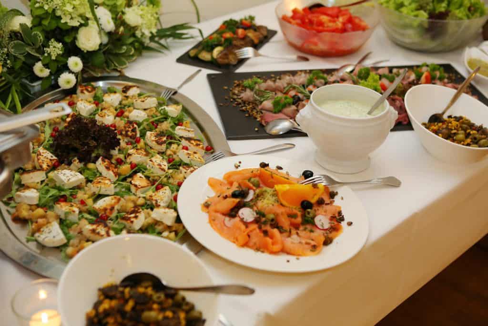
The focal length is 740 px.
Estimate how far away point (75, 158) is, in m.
1.332
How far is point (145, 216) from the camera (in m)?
1.237
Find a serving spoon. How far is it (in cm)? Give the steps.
Pixel: (165, 285)
Opposite edges: (122, 278), (253, 292)
Apparent span = √((253 - 122)² + (292 - 278)²) = 132 px
Physical span ≈ 18.3 cm
Depth = focal length × physical span / apparent span = 740 × 18.3 / 132 = 102.6 cm
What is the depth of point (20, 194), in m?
1.233
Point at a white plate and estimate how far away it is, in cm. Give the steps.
Pixel: (259, 259)
Opposite edges: (178, 199), (364, 243)
Apparent span = √((364 - 178)² + (243 - 199)²) = 191 px
Physical span ≈ 30.8 cm
Depth = focal length × physical span / apparent span = 740 × 30.8 / 191 = 119.3 cm
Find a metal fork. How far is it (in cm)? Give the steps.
Pixel: (335, 182)
Opposite edges: (300, 181), (401, 181)
Apparent span = 401 - 300 = 101 px
Physical span ≈ 17.5 cm
Depth = focal length × physical span / apparent span = 740 × 17.5 / 101 = 128.2 cm
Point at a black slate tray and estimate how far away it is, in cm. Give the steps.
Pixel: (216, 66)
Opposite edges: (176, 61), (276, 34)
Apparent span = √((276 - 176)² + (61 - 34)²) = 104 px
Physical span ≈ 24.7 cm
Depth = focal length × physical span / apparent span = 740 × 24.7 / 104 = 175.8 cm
